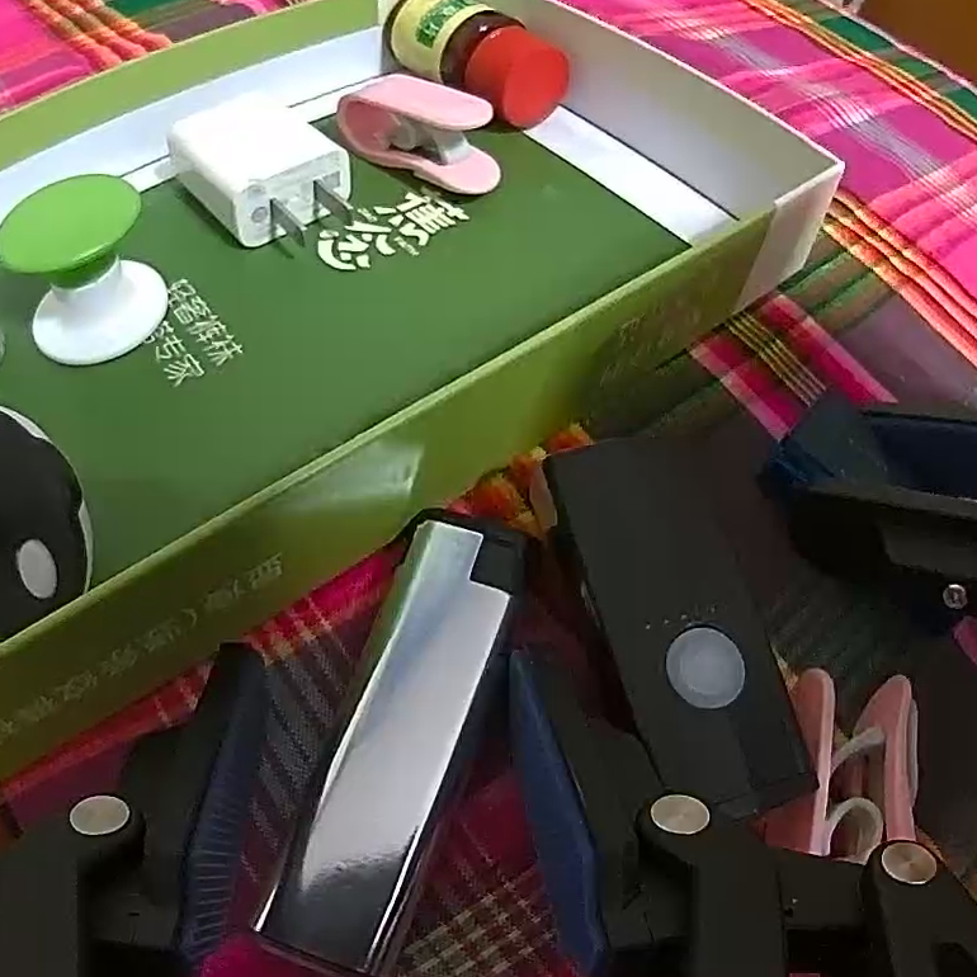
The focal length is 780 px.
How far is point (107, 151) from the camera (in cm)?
19.7
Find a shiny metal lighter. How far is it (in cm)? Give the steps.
Location: (402, 746)
Edge pixels: (345, 720), (465, 769)
Span in the image = √((465 - 345)² + (769 - 720)²) = 130 px
Real span ≈ 1.9 cm
Distance = focal length × real span / span in the image = 780 × 1.9 / 130 = 11.4 cm
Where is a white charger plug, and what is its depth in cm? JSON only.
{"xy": [256, 175], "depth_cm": 17.2}
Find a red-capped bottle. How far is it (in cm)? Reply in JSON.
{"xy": [485, 48], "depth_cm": 19.9}
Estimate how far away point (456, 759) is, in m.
0.109
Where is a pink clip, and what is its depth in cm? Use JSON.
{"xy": [895, 756], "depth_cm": 9.7}
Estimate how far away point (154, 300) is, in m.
0.173
